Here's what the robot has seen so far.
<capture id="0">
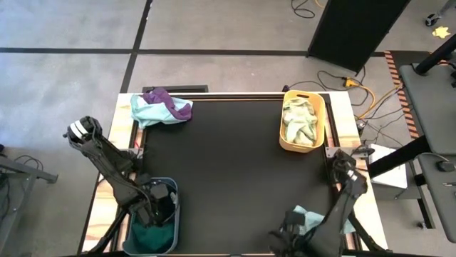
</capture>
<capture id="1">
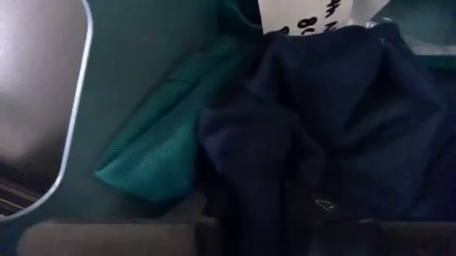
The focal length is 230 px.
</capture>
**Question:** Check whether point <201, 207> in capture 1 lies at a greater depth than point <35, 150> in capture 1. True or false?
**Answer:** false

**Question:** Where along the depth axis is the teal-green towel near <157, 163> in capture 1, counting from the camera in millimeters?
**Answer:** The teal-green towel near <157, 163> in capture 1 sits about 82 millimetres away.

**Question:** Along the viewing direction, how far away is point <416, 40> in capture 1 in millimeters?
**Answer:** About 121 millimetres.

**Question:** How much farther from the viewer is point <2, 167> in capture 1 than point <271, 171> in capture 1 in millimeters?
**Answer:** Approximately 73 millimetres.

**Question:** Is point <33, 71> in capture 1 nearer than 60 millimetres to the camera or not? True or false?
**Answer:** false

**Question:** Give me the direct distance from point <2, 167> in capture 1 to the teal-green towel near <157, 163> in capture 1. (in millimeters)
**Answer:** Looks like 158 millimetres.

